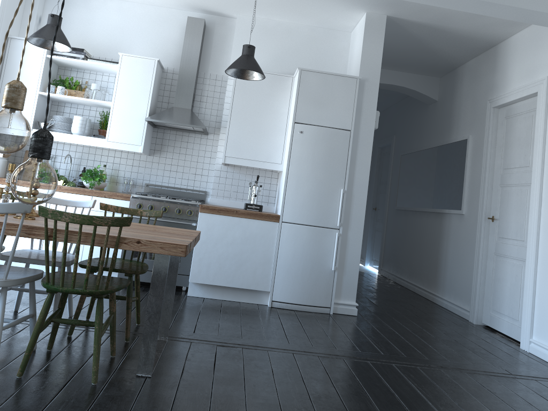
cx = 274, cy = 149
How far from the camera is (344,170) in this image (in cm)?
471

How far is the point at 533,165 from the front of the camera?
172 inches

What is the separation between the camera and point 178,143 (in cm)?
543

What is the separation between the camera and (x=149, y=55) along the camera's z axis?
18.1 ft

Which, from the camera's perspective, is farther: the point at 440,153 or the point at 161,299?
the point at 440,153

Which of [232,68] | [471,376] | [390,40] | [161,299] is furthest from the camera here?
[390,40]

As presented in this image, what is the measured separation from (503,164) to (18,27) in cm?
550

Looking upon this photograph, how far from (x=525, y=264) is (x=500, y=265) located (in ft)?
1.38

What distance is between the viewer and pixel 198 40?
5.37 m

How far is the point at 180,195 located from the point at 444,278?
3400 mm

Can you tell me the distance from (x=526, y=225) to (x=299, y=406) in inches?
125

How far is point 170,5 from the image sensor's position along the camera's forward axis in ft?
18.0

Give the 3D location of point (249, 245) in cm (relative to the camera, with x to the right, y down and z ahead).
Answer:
(-24, 93, 456)

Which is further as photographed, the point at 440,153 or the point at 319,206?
the point at 440,153

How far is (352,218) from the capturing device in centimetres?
474

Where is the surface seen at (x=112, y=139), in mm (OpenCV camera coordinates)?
(-1718, -105, 5001)

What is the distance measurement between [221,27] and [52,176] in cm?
504

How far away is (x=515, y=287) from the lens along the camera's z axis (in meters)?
4.52

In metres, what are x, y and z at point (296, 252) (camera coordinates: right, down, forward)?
(0.22, 1.00, 4.57)

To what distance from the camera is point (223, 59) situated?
18.3ft

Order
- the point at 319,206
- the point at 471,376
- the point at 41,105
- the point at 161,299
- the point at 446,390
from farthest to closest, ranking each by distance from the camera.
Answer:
the point at 41,105 > the point at 319,206 > the point at 471,376 > the point at 446,390 > the point at 161,299

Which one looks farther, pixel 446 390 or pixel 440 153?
pixel 440 153

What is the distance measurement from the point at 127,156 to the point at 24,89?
15.4ft
